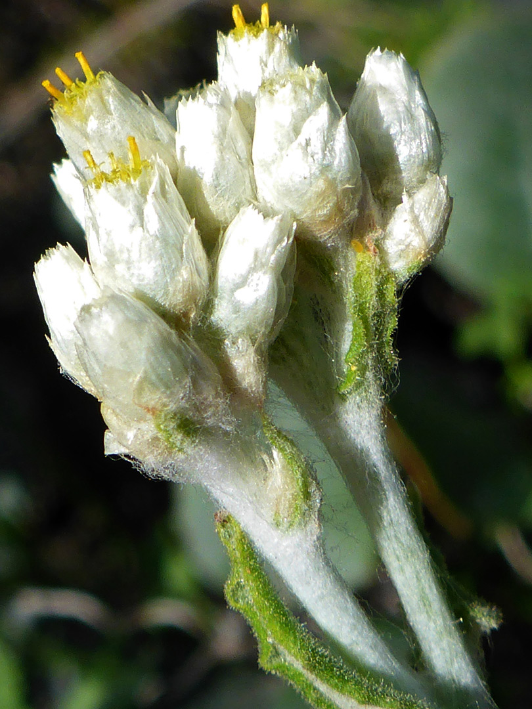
the small flower bud at x=253, y=292 camera distance - 1.3 in.
range to the flower head cluster at x=222, y=224 - 1.4 in.
the woolly white stem at x=301, y=566–the flower head cluster at x=222, y=224 distance - 0.5 in.
the unopened flower bud at x=305, y=153 z-depth - 1.4 in.
direct distance the small flower bud at x=253, y=292–the unopened flower bud at x=305, y=153 - 0.2 in.
viewer distance to the woolly white stem at x=301, y=566 - 1.4 in.
range to the hairy green leaf edge at x=371, y=322 - 1.4 in.
